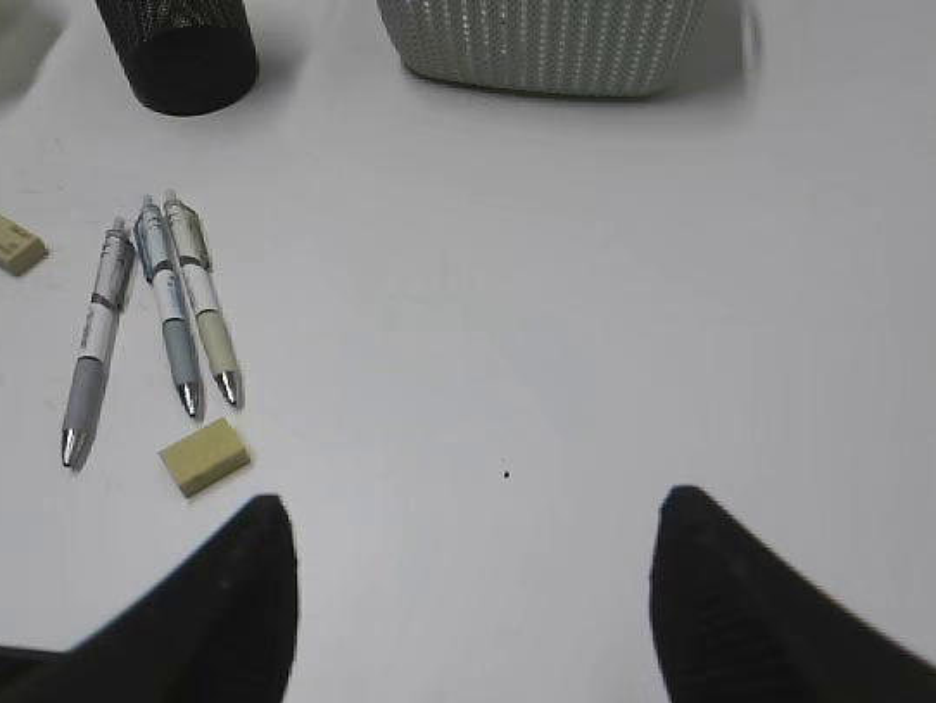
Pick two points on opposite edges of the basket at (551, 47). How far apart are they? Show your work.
True span ~ 15.7 cm
Opposite edges: (398, 48), (684, 48)
Apparent span = 684 - 398 = 286 px
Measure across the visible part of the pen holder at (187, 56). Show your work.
True span ~ 7.1 cm
Opposite edges: (120, 57), (256, 57)
Apparent span = 256 - 120 = 136 px
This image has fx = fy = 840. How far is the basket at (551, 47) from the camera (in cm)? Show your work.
Depth = focal length * true span / apparent span = 840 * 15.7 / 286 = 46.1 cm
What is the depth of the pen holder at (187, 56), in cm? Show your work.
Depth = focal length * true span / apparent span = 840 * 7.1 / 136 = 43.9 cm
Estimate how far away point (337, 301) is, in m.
0.402
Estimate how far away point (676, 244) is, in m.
0.420
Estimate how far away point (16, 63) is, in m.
0.497
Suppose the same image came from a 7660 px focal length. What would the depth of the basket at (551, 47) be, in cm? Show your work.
Depth = focal length * true span / apparent span = 7660 * 15.7 / 286 = 420.5 cm
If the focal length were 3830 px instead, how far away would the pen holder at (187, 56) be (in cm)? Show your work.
Depth = focal length * true span / apparent span = 3830 * 7.1 / 136 = 199.9 cm
